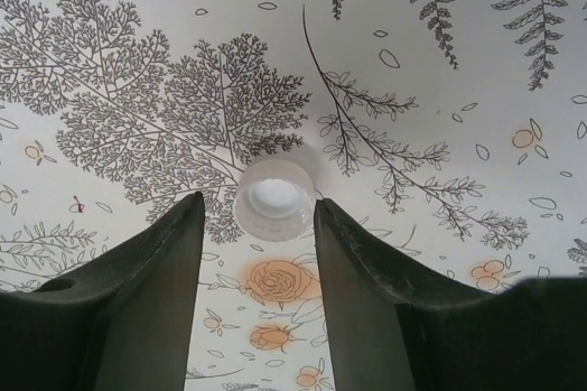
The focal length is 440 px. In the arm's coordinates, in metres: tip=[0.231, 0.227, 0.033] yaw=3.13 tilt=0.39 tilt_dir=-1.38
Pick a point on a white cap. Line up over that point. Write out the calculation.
White cap: pixel (276, 198)
Spot straight below the gripper: (262, 176)
Error right in the picture ≈ 0.005 m
Error up in the picture ≈ -0.012 m
Picture right, in the arm's axes = (cos(yaw), sin(yaw)) = (cos(3.13), sin(3.13)) = (-1.000, 0.012)
Picture up, in the arm's axes = (-sin(yaw), cos(yaw)) = (-0.012, -1.000)
Move = error right * picture right + error up * picture up = 0.005 * (-1.000, 0.012) + (-0.012) * (-0.012, -1.000) = (-0.005, 0.012) m
Target = tip + move = (0.231, 0.227) + (-0.005, 0.012) = (0.226, 0.239) m
Length of the move = sqrt((-0.005)^2 + 0.012^2) = 0.013 m
Lined up before the move (within 0.02 m)? 0.013 < 0.02, so yes
